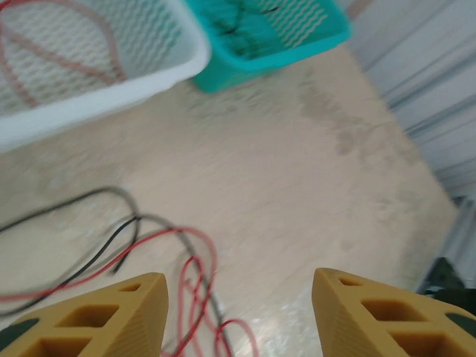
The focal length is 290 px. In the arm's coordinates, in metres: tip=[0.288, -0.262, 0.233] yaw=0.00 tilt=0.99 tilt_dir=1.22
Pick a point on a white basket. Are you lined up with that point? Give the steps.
White basket: at (162, 47)
Spot straight below the gripper: (130, 303)
Gap right in the picture ≈ -0.018 m (as if seen from straight overhead; perspective puts the point's pixel right of the landing spot)
Gap up in the picture ≈ 0.244 m
Picture right, in the arm's axes = (cos(yaw), sin(yaw)) = (cos(0.00), sin(0.00)) = (1.000, 0.000)
Picture up, in the arm's axes = (-sin(yaw), cos(yaw)) = (0.000, 1.000)
Move = gap right * picture right + gap up * picture up = -0.018 * (1.000, 0.000) + 0.244 * (0.000, 1.000) = (-0.018, 0.244) m
Target = tip + move = (0.288, -0.262) + (-0.018, 0.244) = (0.270, -0.018) m
Distance to move = sqrt((-0.018)^2 + 0.244^2) = 0.245 m
Lined up (within 0.02 m)? 0.245 >= 0.02, so no
